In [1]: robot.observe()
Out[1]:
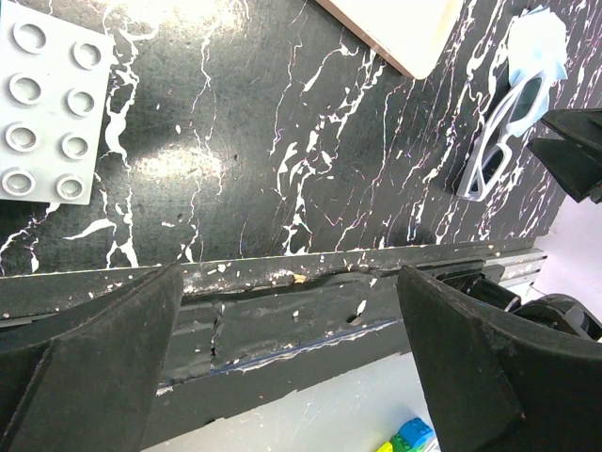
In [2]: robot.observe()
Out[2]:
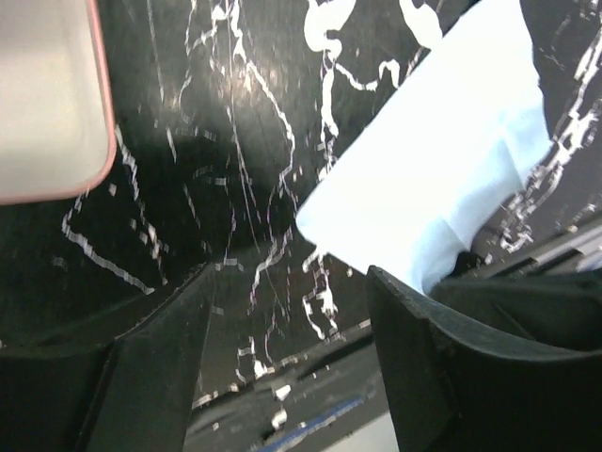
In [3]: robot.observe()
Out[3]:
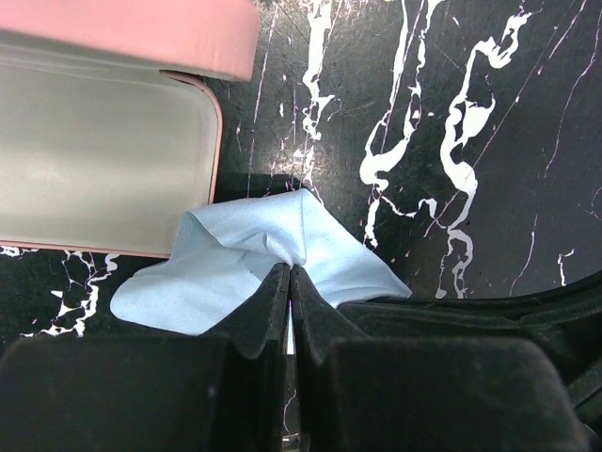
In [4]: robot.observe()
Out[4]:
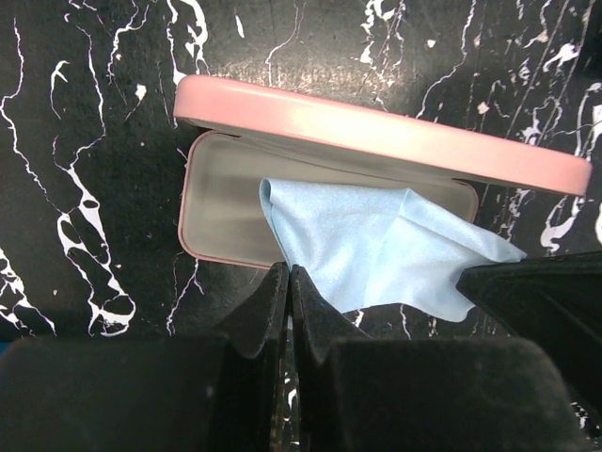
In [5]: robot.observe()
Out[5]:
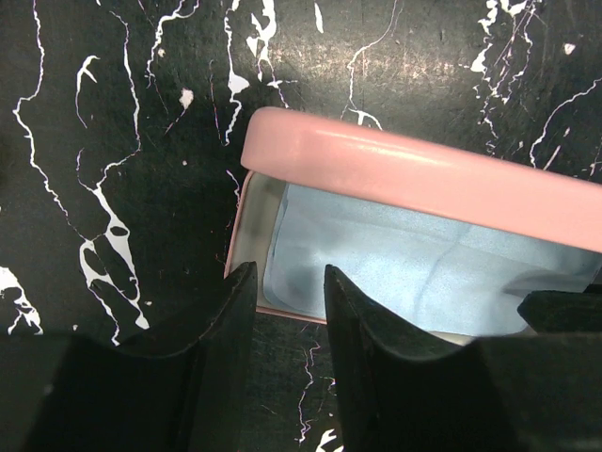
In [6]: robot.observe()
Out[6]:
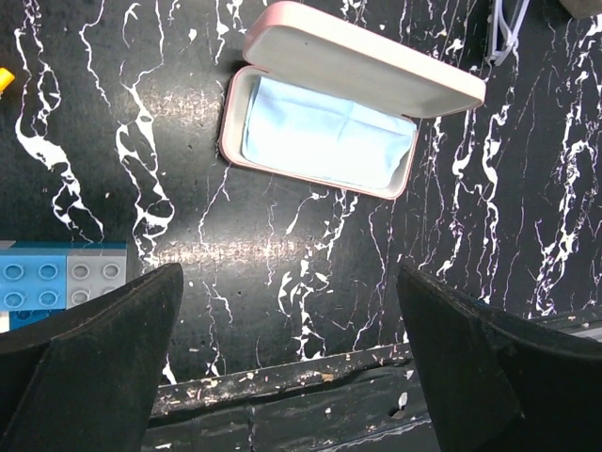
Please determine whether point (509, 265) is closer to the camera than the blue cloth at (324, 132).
Nope
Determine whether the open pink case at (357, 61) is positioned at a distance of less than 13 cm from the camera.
Nope
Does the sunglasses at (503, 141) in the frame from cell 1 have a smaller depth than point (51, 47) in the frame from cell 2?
Nope
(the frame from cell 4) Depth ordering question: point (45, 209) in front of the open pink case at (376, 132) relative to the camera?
Nope
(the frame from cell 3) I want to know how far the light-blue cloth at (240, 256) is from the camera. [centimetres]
Around 17.2 cm
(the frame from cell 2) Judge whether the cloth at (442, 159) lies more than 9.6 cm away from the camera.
Yep
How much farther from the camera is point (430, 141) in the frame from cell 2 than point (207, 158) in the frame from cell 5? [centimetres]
2.6 cm
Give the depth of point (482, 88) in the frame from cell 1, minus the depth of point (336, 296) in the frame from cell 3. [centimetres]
16.3 cm
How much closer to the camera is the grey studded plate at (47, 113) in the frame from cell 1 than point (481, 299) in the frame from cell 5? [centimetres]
4.8 cm
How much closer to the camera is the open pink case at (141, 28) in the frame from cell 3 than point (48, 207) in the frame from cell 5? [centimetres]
10.3 cm
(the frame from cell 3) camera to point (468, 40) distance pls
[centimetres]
Around 15.2 cm
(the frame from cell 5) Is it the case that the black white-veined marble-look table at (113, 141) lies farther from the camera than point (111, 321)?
Nope
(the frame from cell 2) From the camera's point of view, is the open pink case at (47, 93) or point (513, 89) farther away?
Point (513, 89)
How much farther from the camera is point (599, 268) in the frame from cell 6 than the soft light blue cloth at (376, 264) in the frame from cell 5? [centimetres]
32.2 cm
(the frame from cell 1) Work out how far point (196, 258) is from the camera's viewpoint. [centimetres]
Around 23.4 cm
